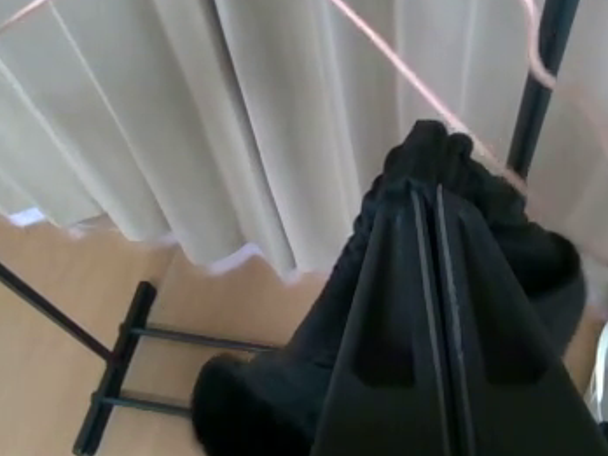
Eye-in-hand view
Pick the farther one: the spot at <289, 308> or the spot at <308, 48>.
spot at <289, 308>
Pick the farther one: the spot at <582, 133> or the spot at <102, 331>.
spot at <102, 331>
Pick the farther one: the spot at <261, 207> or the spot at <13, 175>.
spot at <13, 175>
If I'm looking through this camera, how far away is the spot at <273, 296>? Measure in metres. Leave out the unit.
1.39
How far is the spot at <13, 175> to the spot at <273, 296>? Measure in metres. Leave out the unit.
0.65
